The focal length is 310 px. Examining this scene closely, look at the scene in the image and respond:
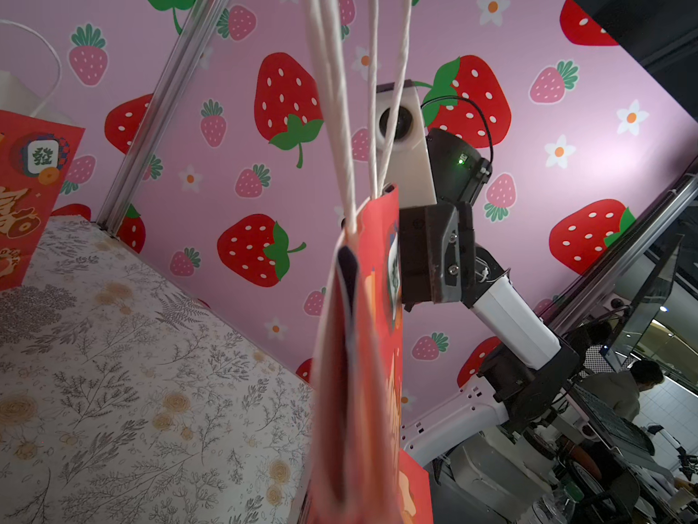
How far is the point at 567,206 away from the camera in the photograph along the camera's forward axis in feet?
2.032

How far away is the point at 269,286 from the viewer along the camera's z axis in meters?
0.770

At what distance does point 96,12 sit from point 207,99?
208 mm

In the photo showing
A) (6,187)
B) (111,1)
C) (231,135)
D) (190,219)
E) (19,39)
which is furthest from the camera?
(190,219)

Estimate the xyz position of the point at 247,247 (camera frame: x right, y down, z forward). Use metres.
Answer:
(-0.243, -0.031, 0.764)

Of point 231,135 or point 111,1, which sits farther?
point 231,135

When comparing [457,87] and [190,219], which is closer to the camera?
[457,87]

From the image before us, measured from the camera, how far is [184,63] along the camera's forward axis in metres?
0.693

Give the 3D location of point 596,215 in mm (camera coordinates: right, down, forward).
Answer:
(518, -91, 614)

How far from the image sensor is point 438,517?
2.398 ft

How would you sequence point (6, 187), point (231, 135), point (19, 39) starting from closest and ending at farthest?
point (6, 187) → point (19, 39) → point (231, 135)

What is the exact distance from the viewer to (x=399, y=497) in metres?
0.065

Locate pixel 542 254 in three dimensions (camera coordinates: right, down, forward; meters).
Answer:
(0.423, -0.014, 0.644)

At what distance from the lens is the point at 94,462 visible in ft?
1.269

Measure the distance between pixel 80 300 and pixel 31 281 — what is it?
0.069m

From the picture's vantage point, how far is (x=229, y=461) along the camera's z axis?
1.573ft

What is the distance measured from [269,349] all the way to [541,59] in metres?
0.843

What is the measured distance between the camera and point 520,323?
365mm

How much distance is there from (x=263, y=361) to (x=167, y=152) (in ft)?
1.668

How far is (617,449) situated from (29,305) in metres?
0.991

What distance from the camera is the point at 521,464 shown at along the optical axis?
0.752 metres

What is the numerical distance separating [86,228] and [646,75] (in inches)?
46.32

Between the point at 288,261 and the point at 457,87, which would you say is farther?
the point at 288,261
